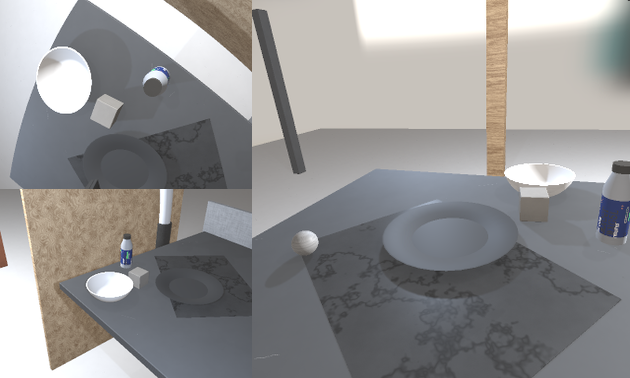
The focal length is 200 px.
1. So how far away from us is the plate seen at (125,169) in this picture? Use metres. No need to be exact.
0.54 m
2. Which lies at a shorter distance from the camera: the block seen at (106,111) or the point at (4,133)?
the block seen at (106,111)
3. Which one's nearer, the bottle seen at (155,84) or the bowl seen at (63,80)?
the bottle
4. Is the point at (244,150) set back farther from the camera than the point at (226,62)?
no
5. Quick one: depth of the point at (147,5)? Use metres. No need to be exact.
1.04 m
